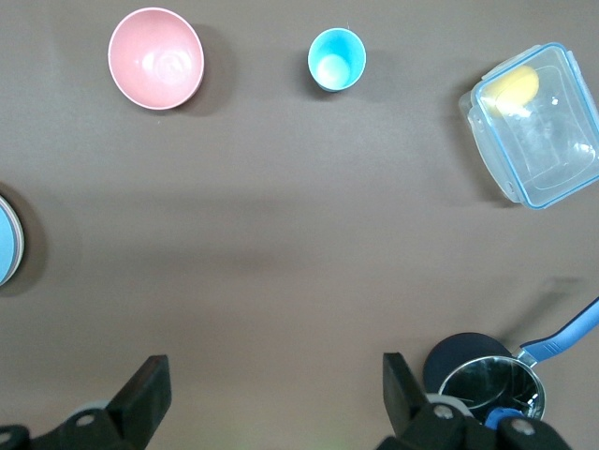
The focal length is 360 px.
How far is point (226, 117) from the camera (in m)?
0.576
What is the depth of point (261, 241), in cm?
61.2
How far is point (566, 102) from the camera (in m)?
0.496
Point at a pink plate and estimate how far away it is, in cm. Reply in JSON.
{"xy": [154, 49], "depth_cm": 55.0}
